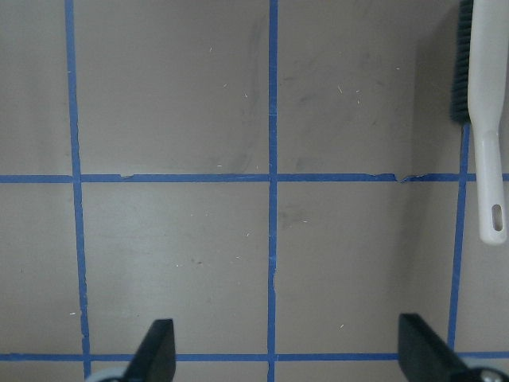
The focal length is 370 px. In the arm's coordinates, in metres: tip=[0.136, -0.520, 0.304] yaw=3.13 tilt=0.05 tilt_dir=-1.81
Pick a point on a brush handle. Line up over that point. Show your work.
Brush handle: at (490, 15)
Spot straight below the gripper: (265, 225)
Gap right in the image ≈ 0.240 m
Gap up in the image ≈ 0.226 m
Image right, in the arm's axes = (cos(yaw), sin(yaw)) = (cos(3.13), sin(3.13)) = (-1.000, 0.012)
Image up, in the arm's axes = (-sin(yaw), cos(yaw)) = (-0.012, -1.000)
Move = gap right · image right + gap up · image up = 0.240 · (-1.000, 0.012) + 0.226 · (-0.012, -1.000) = (-0.243, -0.223) m
New position = tip + move = (0.136, -0.520) + (-0.243, -0.223) = (-0.107, -0.743) m
Distance to move = √((-0.243)² + (-0.223)²) = 0.330 m
Lined up before the move (within 0.02 m)? 0.330 ≥ 0.02, so no
